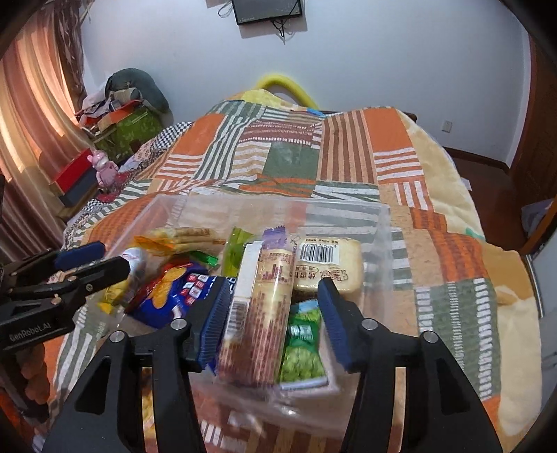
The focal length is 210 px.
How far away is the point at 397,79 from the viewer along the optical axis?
95.6 centimetres

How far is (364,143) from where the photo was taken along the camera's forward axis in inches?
17.47

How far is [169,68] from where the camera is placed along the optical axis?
1115mm

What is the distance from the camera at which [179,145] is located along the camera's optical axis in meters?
0.558

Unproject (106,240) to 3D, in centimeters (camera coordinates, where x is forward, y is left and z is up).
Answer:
(28.1, 27.6, -1.4)

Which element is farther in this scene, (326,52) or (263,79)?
(263,79)

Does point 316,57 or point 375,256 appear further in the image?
point 316,57

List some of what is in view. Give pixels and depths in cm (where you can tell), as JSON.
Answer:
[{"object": "green pea pack", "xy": [303, 352], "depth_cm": 12.7}, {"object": "blue chip bag", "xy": [173, 296], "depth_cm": 14.2}, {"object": "clear plastic bin", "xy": [379, 223]}, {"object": "beige cake pack", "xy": [327, 261], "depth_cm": 16.8}, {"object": "long cracker pack", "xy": [261, 313], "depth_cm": 13.3}, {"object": "pink toy", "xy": [103, 167], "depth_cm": 76.5}]

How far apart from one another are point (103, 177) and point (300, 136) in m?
0.944

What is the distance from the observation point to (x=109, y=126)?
3.419 feet

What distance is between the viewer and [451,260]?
0.161 metres

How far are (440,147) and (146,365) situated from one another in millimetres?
570

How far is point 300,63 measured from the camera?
1044mm

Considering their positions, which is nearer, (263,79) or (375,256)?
(375,256)

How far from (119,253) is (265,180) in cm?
29.3

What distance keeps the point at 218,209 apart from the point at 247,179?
17.0 cm

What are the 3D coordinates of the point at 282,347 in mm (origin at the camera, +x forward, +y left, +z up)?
(126, -6, -75)

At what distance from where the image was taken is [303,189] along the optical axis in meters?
0.373
